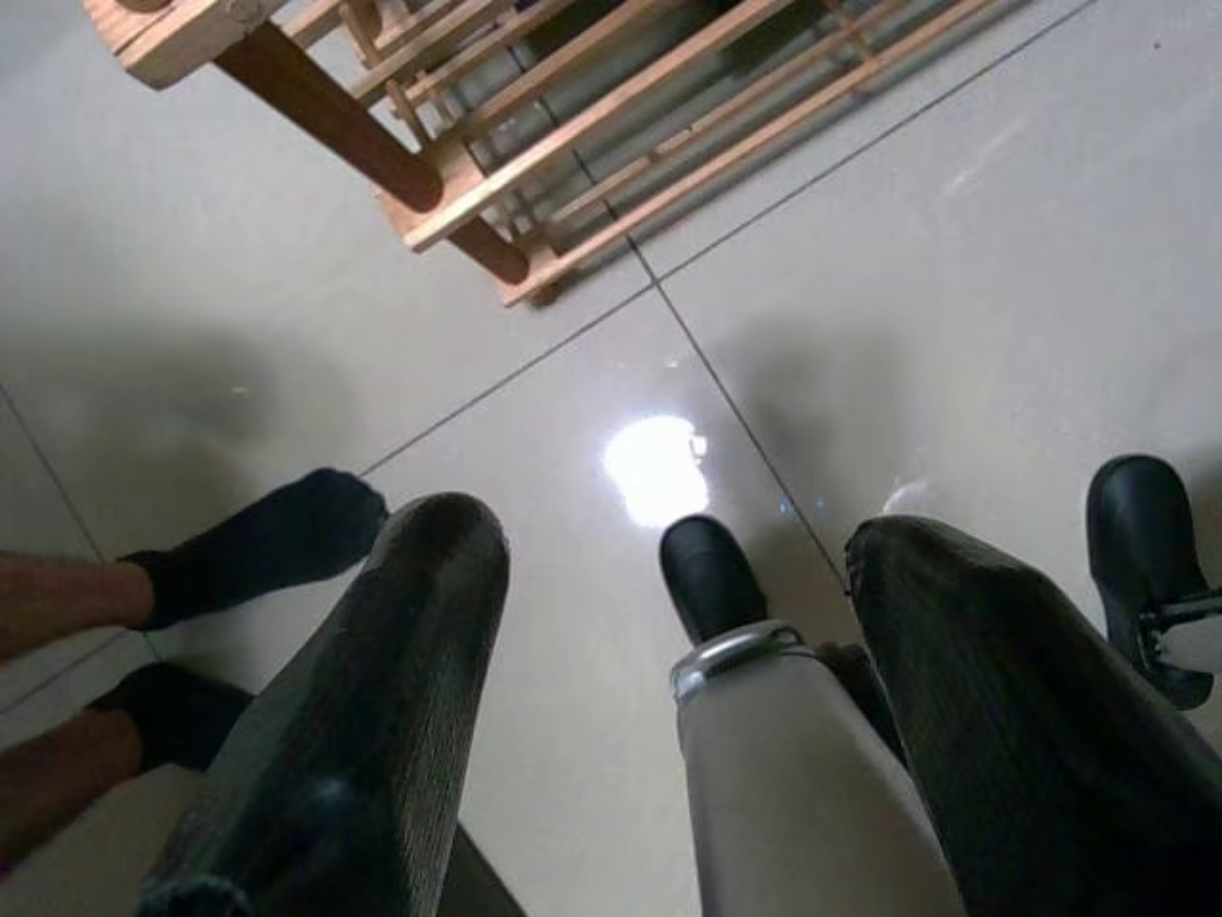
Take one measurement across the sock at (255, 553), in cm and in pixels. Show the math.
Physical span: about 7.3 cm
Opposite edges: (238, 514), (272, 589)
Span in the image = sqrt((272 - 238)^2 + (589 - 514)^2) = 82 px
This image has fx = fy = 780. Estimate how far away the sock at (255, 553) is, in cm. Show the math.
Depth = focal length * physical span / span in the image = 780 * 7.3 / 82 = 69.4 cm
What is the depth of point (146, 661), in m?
0.739
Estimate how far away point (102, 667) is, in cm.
74.2
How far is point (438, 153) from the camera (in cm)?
44.9
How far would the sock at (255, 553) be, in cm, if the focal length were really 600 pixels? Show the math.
Depth = focal length * physical span / span in the image = 600 * 7.3 / 82 = 53.4 cm
